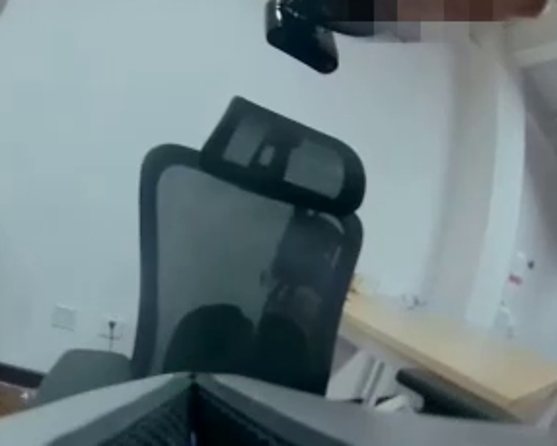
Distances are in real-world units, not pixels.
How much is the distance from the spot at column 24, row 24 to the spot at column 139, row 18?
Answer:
0.406 m
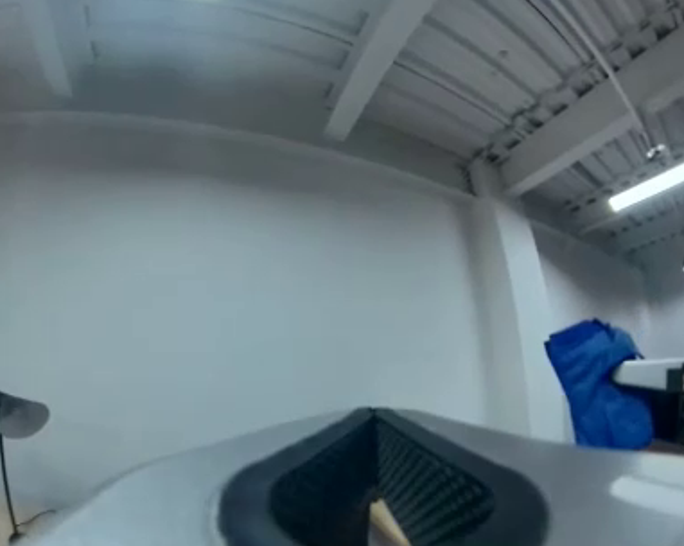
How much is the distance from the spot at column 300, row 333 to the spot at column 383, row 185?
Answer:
1.143 m
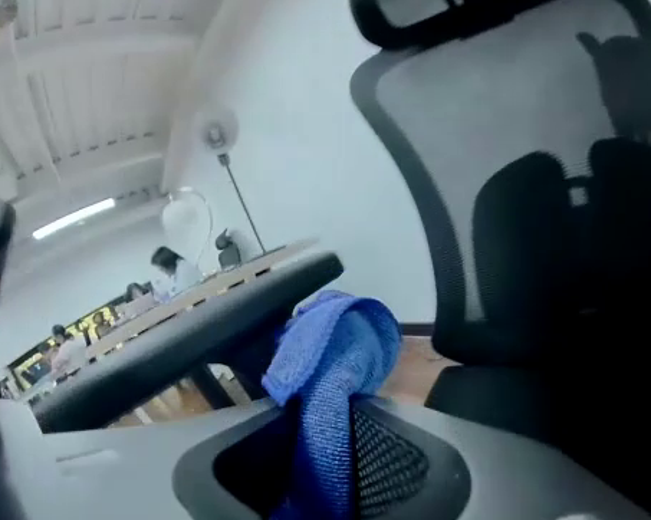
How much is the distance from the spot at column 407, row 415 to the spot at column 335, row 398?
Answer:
0.035 m
